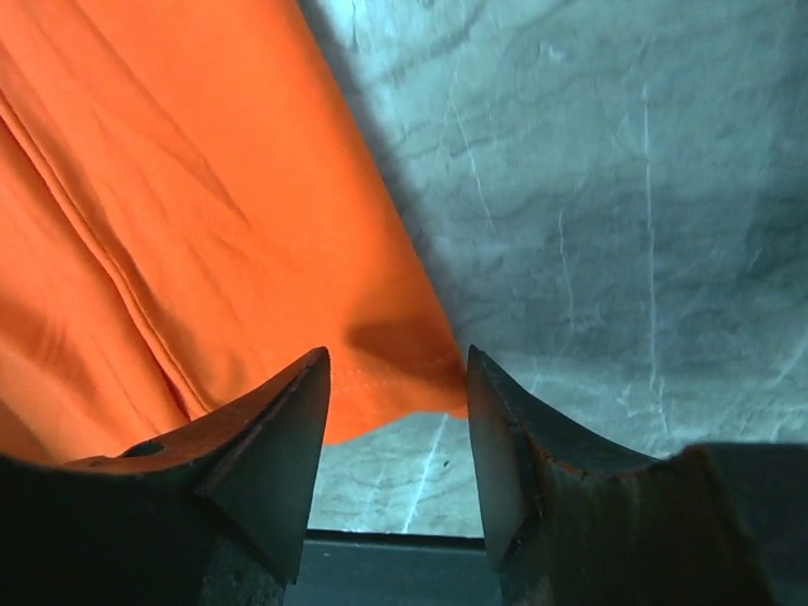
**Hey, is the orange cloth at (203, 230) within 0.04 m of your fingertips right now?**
no

